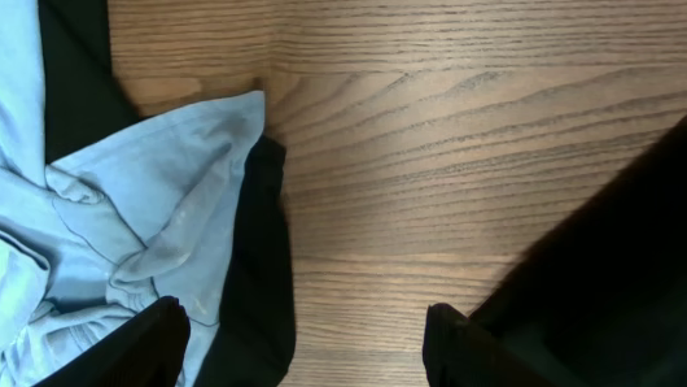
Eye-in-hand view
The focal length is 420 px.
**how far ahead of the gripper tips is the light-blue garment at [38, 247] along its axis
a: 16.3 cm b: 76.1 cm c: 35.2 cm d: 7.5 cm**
a

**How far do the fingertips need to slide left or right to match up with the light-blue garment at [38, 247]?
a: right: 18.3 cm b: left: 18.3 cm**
b

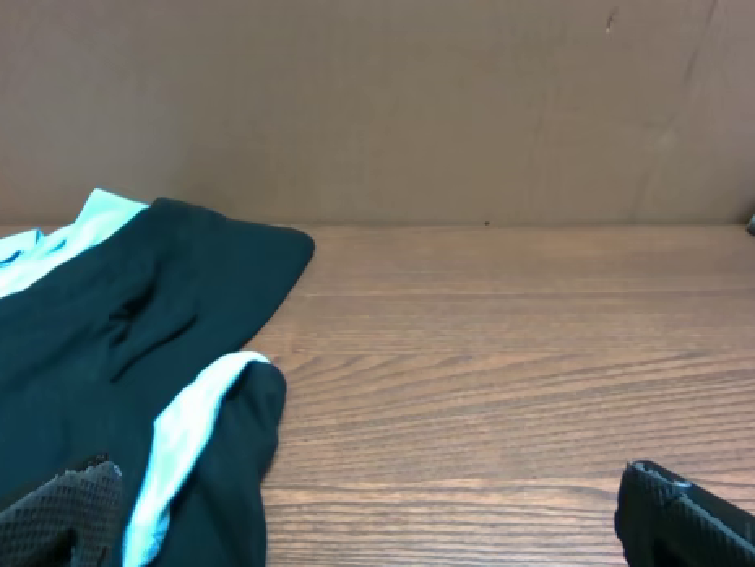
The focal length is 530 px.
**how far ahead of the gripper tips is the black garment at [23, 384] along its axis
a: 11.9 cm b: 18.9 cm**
b

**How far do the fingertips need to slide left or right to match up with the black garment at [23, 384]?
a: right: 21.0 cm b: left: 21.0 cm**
b

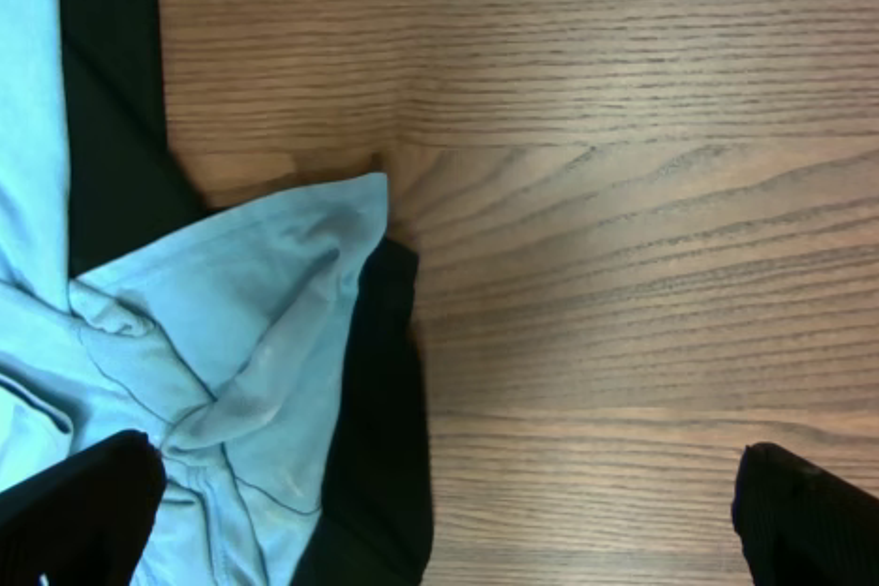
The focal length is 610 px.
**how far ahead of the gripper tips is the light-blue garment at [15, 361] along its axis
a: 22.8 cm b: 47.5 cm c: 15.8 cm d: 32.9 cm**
c

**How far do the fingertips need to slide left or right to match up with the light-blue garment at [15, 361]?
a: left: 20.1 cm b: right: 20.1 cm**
a

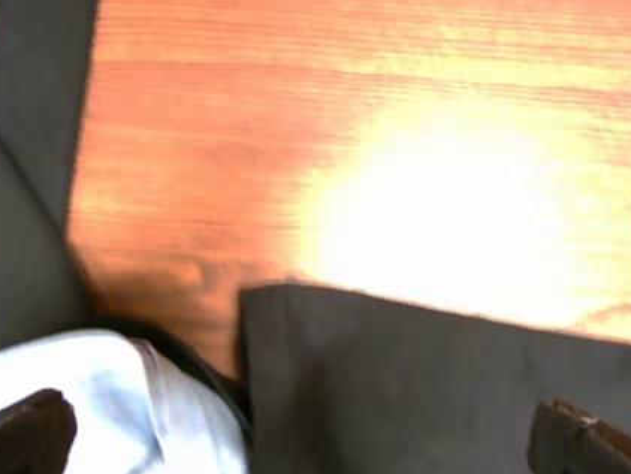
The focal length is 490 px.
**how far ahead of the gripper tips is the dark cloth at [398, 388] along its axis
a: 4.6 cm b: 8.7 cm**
b

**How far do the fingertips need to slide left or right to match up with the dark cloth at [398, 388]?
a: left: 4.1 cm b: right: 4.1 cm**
b

